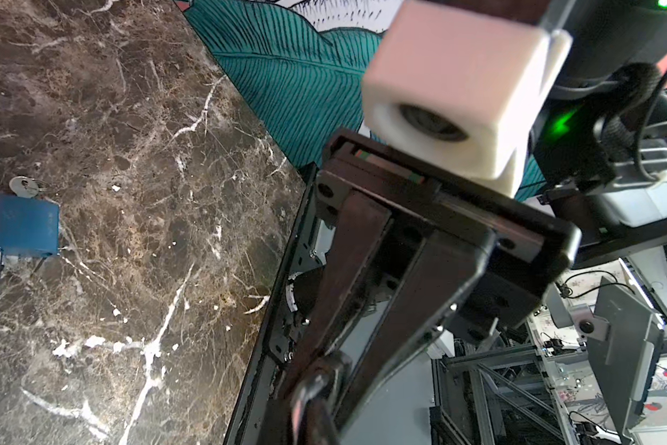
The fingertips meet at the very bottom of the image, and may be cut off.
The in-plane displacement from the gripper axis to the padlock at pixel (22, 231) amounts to 0.198 m to the left and 0.044 m down.
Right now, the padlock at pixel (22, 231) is 0.267 m from the gripper tips.
